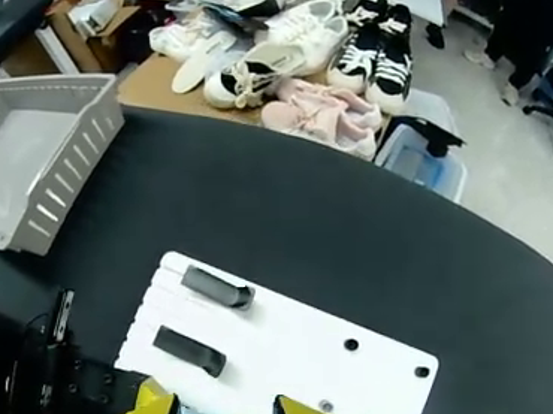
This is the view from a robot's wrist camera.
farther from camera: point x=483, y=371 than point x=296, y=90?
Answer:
nope
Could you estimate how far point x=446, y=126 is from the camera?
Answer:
Point x=446, y=126 is at a depth of 1.355 m.
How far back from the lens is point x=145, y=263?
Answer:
From the viewpoint of this photo, point x=145, y=263 is 0.304 m away.
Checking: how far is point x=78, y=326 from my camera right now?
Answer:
The depth of point x=78, y=326 is 0.269 m.
